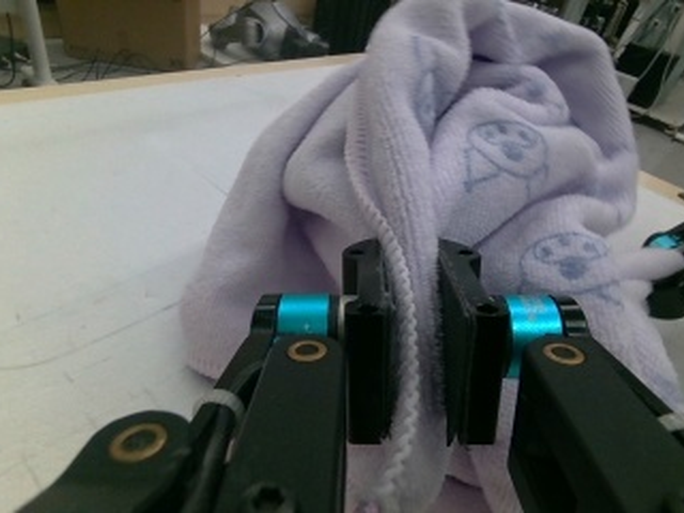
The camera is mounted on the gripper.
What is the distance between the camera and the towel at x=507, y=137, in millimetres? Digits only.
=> 126
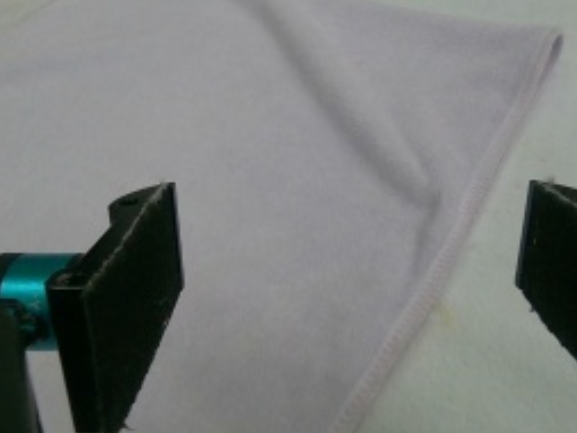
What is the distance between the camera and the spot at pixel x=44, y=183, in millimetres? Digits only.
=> 242
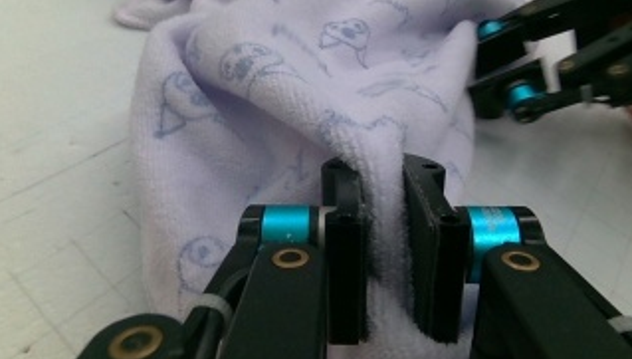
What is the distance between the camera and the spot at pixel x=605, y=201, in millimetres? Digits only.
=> 216
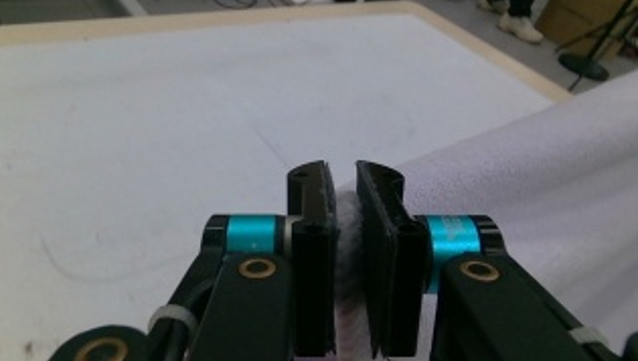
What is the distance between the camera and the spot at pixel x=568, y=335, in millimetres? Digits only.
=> 60
